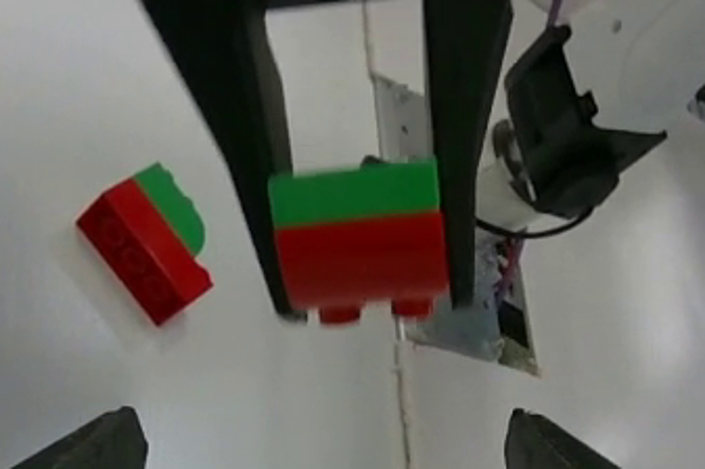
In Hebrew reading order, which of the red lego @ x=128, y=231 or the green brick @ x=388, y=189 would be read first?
the green brick

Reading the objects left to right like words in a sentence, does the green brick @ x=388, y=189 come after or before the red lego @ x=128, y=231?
after

